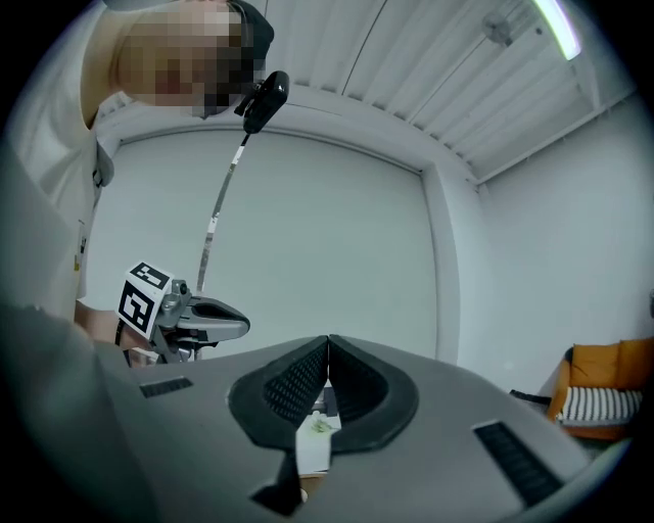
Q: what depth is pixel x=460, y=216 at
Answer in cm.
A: 121.0
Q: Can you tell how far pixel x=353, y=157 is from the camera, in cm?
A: 122.3
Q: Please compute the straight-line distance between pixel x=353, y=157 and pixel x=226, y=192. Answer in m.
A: 1.075
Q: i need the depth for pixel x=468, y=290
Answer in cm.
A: 104.2
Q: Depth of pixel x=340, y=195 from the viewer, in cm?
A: 109.9
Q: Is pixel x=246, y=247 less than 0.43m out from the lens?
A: Nope.
